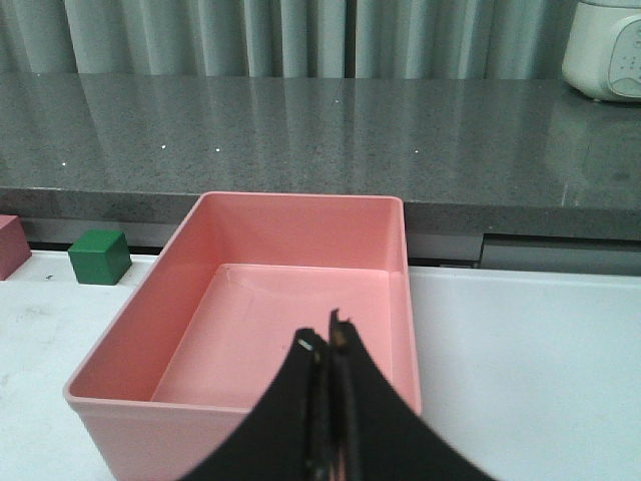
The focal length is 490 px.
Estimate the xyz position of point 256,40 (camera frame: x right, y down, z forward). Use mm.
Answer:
(-139, -432, 1139)

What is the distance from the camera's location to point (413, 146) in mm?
746

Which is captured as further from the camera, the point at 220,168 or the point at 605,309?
the point at 220,168

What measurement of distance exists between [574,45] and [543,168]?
0.418m

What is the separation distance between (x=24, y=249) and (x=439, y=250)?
1.781 feet

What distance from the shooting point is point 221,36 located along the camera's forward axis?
3.786 feet

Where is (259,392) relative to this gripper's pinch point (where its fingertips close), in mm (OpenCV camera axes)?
(-56, 118, 338)

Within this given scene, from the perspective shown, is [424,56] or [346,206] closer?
[346,206]

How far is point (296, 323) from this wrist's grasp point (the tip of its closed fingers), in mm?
427

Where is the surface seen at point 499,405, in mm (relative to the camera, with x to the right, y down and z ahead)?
(163, 158, 445)

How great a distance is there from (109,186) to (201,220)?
5.88 inches

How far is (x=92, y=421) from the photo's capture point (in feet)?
1.108

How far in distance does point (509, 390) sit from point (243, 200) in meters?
0.347

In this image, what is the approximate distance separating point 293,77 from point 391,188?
59.9cm

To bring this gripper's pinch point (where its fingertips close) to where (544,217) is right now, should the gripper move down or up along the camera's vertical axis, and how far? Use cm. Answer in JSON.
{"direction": "up", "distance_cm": 4.5}

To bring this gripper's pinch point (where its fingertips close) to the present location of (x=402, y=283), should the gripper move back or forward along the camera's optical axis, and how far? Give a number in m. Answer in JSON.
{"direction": "forward", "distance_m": 0.336}

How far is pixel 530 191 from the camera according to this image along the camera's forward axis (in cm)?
60.8

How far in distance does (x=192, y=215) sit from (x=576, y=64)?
78.4 cm

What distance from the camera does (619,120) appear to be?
2.715 ft

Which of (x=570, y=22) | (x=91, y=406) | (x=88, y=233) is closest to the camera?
(x=91, y=406)

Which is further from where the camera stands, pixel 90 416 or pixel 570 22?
pixel 570 22

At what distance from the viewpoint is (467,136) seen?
0.781 meters

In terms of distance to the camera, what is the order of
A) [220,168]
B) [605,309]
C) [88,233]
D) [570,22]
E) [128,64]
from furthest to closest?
[128,64] → [570,22] → [220,168] → [88,233] → [605,309]

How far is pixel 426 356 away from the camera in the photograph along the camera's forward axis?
498 mm

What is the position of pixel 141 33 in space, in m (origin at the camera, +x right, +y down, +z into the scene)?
(-0.413, -0.459, 1.170)

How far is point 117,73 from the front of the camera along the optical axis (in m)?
1.205

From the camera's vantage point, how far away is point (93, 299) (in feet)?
1.936
